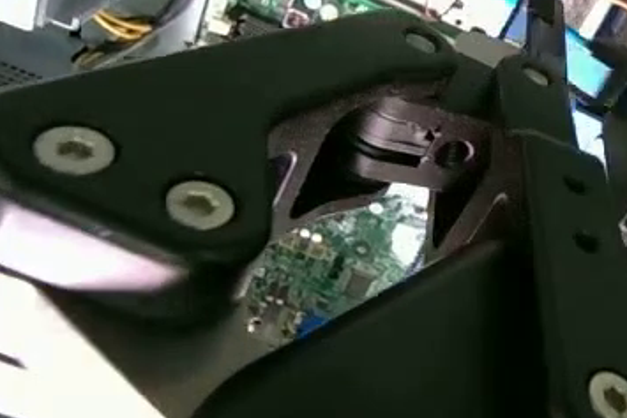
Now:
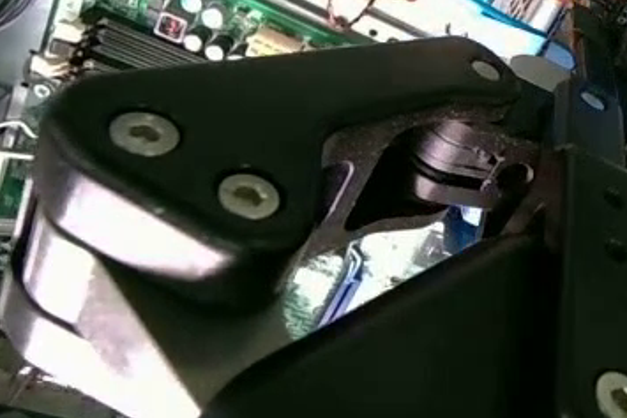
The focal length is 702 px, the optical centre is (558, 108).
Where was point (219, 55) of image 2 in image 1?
hidden
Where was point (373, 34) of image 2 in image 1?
[456, 23]
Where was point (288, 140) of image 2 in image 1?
on the gripper
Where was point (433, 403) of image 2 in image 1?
on the gripper
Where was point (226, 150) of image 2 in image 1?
on the gripper
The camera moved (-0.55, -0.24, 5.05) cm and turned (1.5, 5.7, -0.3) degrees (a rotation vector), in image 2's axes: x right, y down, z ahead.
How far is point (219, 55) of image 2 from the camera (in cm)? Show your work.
In image 1: hidden, so can't triangulate
Estimated depth ≈ 29.5 cm
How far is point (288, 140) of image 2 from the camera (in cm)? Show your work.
In image 1: it moves with the camera, so can't triangulate
Estimated depth ≈ 7.8 cm
